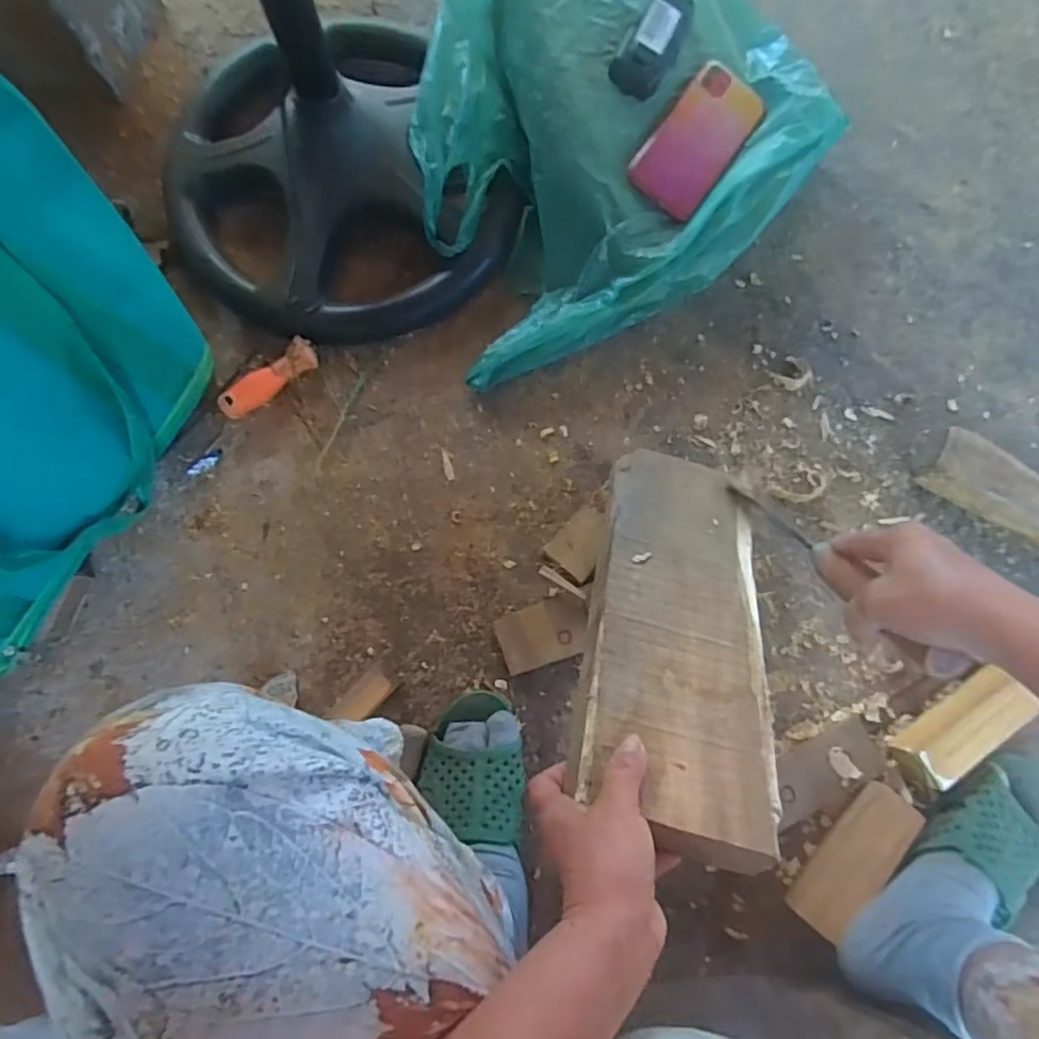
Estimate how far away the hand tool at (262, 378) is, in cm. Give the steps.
Edge pixels: (222, 413), (313, 347)
Physical size across the line of sight ≈ 11.4 cm
Apparent size = √((313 - 222)² + (413 - 347)²) = 112 px
Focal length ≈ 640 px
Depth = focal length · physical size / apparent size = 640 · 11.4 / 112 = 65.1 cm
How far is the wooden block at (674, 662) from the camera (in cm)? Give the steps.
Edge pixels: (690, 462), (672, 852)
Physical size across the line of sight ≈ 30.3 cm
Apparent size = √((690 - 672)² + (852 - 462)²) = 390 px
Depth = focal length · physical size / apparent size = 640 · 30.3 / 390 = 49.7 cm
